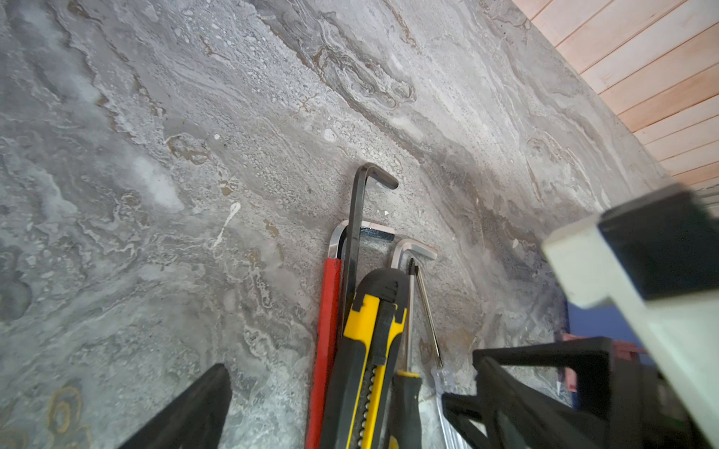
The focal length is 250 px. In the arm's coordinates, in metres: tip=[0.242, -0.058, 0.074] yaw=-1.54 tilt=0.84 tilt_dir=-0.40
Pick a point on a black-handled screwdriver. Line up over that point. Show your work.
Black-handled screwdriver: at (405, 424)
Spot straight below the gripper: (302, 350)
Offset right in the image ≈ 0.063 m
Offset up in the image ≈ -0.042 m
Image right, in the arm's axes = (cos(yaw), sin(yaw)) = (cos(-1.54), sin(-1.54)) = (0.031, -1.000)
Image up, in the arm's axes = (-sin(yaw), cos(yaw)) = (1.000, 0.031)
Move = offset right × image right + offset up × image up = 0.063 × (0.031, -1.000) + (-0.042) × (1.000, 0.031) = (-0.040, -0.064) m
New position = tip + move = (0.242, -0.058) + (-0.040, -0.064) = (0.202, -0.122) m
Distance to move = √((-0.040)² + (-0.064)²) = 0.075 m
Lined up before moving (within 0.02 m)? 0.075 ≥ 0.02, so no
